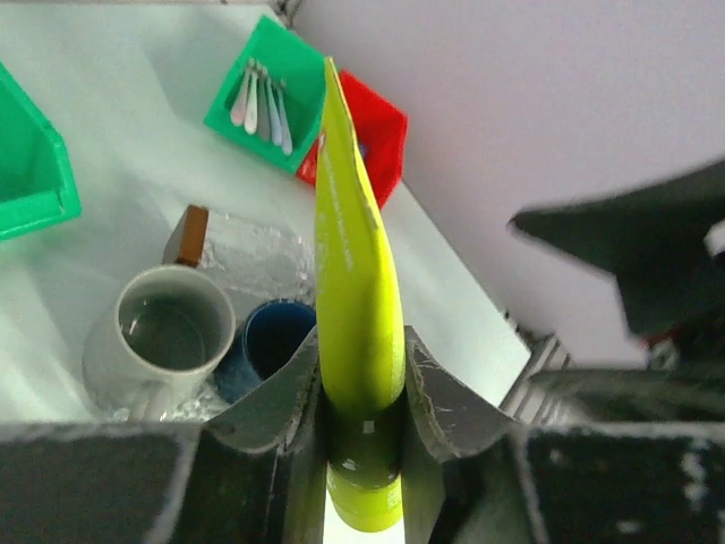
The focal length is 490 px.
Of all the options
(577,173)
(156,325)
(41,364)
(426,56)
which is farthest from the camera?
(426,56)

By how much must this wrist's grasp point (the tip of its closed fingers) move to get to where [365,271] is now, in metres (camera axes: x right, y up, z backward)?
(-0.001, 0.019, 0.067)

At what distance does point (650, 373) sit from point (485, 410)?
12.8cm

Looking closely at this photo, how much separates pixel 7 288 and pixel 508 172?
2.100 feet

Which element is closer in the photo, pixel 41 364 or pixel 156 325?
pixel 41 364

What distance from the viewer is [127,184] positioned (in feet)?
1.662

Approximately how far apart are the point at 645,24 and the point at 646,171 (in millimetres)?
179

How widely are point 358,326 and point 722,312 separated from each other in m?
0.200

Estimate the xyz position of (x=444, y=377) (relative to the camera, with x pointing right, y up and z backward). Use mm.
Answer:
(16, -21, -97)

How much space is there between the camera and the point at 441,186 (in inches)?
32.31

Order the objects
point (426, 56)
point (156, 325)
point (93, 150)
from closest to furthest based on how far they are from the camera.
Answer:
point (156, 325)
point (93, 150)
point (426, 56)

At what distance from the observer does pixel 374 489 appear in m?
0.109

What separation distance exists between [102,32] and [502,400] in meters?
0.696

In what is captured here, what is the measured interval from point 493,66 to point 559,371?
0.627 m

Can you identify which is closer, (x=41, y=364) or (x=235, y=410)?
(x=235, y=410)

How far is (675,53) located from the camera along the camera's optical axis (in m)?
0.568

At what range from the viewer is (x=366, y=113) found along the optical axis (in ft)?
2.316

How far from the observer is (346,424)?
0.097 m

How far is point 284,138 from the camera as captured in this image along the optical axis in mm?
603

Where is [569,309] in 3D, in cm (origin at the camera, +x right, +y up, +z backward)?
(33.8, -6.2, -78.6)

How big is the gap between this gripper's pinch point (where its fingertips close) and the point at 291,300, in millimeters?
290

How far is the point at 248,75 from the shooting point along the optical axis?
65.4 centimetres

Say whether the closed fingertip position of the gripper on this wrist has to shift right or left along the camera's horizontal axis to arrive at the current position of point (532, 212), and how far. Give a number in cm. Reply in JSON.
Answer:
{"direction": "right", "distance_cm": 7.8}

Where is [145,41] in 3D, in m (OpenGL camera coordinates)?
(-0.273, 0.290, -0.615)

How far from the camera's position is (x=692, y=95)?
1.881 feet

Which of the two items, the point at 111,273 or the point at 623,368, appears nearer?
the point at 623,368

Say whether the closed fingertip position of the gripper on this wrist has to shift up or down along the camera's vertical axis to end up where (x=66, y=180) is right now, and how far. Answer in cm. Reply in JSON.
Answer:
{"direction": "up", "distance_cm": 9.5}
